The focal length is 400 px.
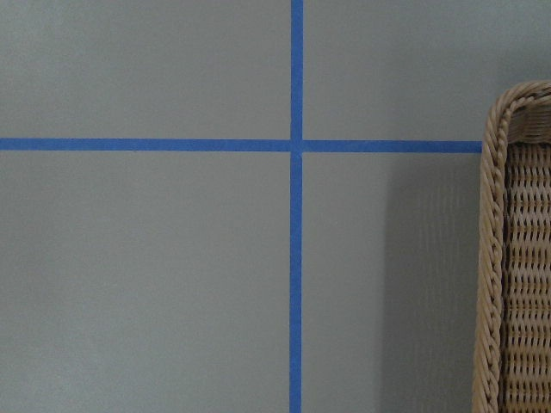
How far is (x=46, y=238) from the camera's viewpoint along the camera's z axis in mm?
342

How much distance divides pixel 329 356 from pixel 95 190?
24.5 cm

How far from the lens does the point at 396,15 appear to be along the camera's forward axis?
340 mm

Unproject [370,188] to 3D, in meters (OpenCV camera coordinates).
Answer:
(0.081, -0.017, 0.341)

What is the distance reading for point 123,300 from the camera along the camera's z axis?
0.342 metres

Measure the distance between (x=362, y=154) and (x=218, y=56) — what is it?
0.489 feet

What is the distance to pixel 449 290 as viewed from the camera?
1.116 ft

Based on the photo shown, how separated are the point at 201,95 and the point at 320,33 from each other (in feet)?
0.374

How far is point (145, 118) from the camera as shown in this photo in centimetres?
34.1

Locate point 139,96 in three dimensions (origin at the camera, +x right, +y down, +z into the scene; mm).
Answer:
(-116, -95, 341)

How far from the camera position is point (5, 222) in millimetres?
341

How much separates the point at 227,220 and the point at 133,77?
146 mm

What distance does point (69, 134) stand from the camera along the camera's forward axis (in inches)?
13.42

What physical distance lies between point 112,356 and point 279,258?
0.166 m

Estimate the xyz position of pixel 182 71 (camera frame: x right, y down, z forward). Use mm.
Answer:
(-79, -116, 341)

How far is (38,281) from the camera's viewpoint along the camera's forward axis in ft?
1.122

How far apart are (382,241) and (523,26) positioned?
221 millimetres

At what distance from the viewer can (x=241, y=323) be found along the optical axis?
1.125 ft
